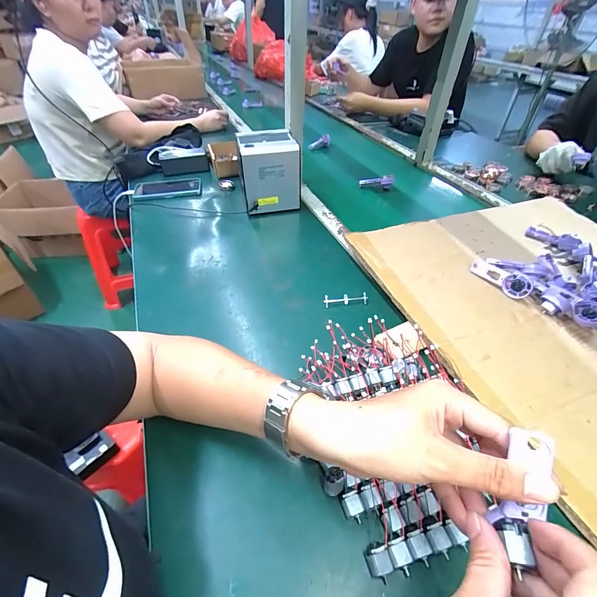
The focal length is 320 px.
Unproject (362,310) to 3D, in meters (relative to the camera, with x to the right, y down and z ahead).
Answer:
(0.105, 0.020, 0.529)

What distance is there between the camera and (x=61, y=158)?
1.109 meters

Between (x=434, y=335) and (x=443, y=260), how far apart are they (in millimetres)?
190

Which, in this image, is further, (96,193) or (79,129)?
(96,193)

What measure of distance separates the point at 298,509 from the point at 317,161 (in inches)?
42.21

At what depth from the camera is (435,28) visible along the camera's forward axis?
1400mm

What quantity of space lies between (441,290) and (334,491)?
0.357 m

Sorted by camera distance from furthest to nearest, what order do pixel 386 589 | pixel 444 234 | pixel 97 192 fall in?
pixel 97 192
pixel 444 234
pixel 386 589

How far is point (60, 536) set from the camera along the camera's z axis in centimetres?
19.9

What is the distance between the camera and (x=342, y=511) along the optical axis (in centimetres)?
32.4

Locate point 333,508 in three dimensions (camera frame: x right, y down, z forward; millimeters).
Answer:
(35, 214, 328)

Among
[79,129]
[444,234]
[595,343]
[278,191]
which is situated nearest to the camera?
[595,343]

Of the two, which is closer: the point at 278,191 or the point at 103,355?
the point at 103,355

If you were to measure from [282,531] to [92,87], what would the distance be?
1264mm

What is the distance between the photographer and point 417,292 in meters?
0.518

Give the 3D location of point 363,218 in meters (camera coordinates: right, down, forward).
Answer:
(0.197, -0.244, 0.976)

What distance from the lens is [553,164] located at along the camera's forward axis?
0.902 m

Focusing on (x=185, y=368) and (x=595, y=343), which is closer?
(x=185, y=368)

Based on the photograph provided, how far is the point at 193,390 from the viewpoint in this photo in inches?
12.44

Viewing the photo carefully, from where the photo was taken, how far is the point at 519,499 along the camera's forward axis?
0.196m

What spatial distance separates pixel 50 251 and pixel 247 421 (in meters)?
2.107

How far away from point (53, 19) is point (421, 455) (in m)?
1.443

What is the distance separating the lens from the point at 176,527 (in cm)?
31.7
